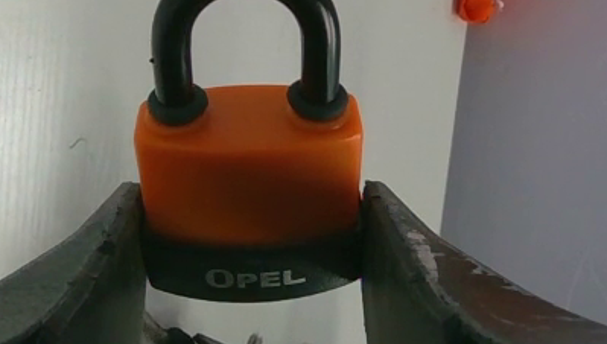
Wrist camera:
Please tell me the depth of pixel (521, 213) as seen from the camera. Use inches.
32.1in.
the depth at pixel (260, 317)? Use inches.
20.3in.
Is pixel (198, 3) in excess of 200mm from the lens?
No.
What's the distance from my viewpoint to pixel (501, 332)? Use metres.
0.072m.
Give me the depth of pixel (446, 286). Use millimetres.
91mm.
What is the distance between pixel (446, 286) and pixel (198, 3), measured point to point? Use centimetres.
5.7cm.
